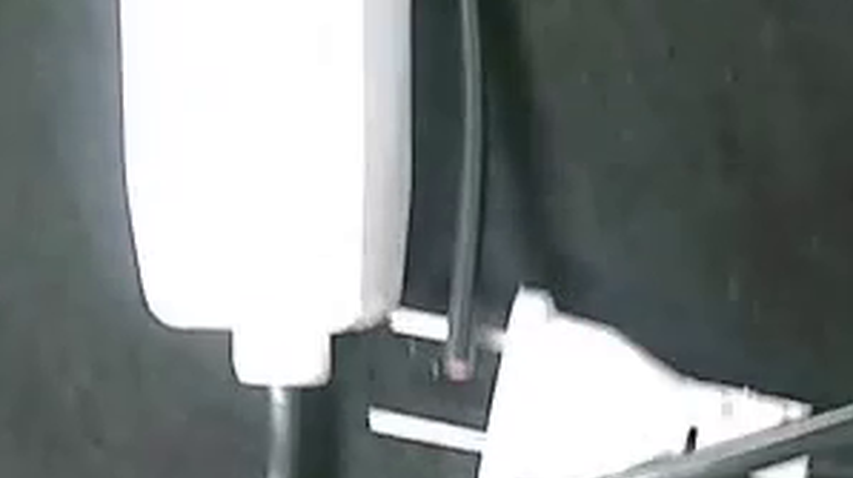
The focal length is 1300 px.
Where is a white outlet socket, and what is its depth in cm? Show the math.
Pixel: (267, 107)
Edges: (124, 134), (410, 134)
Apparent size = 410 - 124 = 286 px
True size: about 3.3 cm
Distance = focal length * true size / apparent size = 1300 * 3.3 / 286 = 15.0 cm
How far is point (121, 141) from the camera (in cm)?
17.2
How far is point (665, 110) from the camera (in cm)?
15.9
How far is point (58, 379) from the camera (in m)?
0.176
